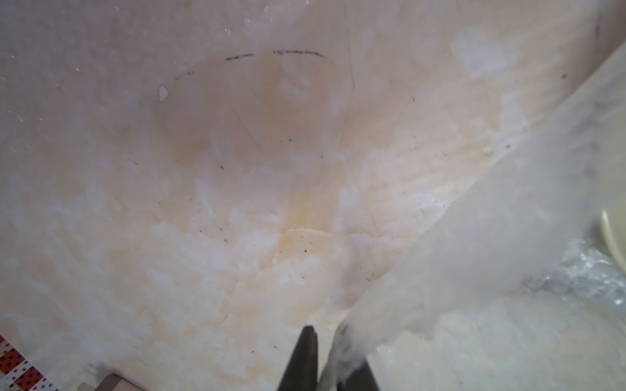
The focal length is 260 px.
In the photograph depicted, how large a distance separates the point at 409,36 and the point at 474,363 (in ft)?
0.577

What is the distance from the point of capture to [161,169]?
0.156 metres

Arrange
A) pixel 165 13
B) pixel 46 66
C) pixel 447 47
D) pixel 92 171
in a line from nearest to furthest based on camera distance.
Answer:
pixel 447 47, pixel 165 13, pixel 46 66, pixel 92 171

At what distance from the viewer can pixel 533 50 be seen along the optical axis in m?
0.095

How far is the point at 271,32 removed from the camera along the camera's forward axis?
0.115 meters

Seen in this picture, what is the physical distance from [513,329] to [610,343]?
46mm

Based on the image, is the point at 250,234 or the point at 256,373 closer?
the point at 250,234

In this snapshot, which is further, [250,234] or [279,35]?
[250,234]

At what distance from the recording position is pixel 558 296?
4.91 inches

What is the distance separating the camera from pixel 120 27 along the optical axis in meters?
0.129

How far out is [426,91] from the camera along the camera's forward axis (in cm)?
10.9

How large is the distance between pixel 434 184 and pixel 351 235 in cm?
5.0

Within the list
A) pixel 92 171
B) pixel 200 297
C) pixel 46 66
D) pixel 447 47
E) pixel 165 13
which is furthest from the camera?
pixel 200 297

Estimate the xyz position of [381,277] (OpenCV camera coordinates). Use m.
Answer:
(0.040, 0.045, 0.150)

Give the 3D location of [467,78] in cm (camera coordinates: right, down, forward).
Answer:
(6.4, -4.5, 10.4)

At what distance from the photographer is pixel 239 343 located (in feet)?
0.661

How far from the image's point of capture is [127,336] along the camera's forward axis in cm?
23.1

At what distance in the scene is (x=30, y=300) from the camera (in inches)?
9.57

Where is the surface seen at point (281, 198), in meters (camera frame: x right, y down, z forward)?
(-0.017, 0.002, 0.145)

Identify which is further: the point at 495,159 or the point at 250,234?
the point at 250,234

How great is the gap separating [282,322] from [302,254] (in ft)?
0.191

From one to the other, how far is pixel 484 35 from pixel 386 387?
0.204 m

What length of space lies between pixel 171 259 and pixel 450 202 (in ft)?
0.586
